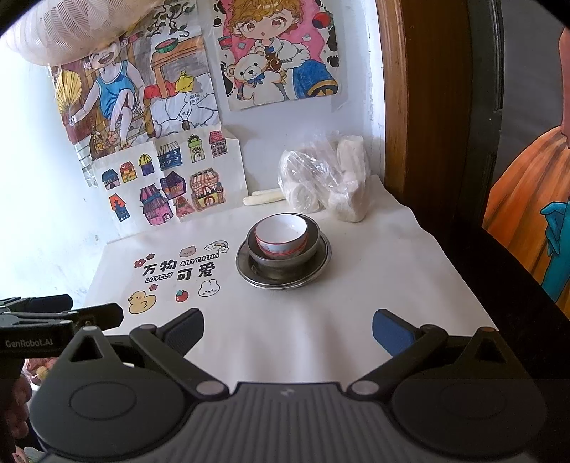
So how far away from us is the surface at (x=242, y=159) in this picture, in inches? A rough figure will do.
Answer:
24 in.
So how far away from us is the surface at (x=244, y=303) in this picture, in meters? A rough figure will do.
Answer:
0.43 m.
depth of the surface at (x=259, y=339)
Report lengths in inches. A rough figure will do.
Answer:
15 in.
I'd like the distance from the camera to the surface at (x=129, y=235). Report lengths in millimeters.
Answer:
649 mm.
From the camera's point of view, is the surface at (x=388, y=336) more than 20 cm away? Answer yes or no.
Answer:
No.
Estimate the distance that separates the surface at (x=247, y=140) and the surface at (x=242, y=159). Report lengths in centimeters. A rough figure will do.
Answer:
5 cm.
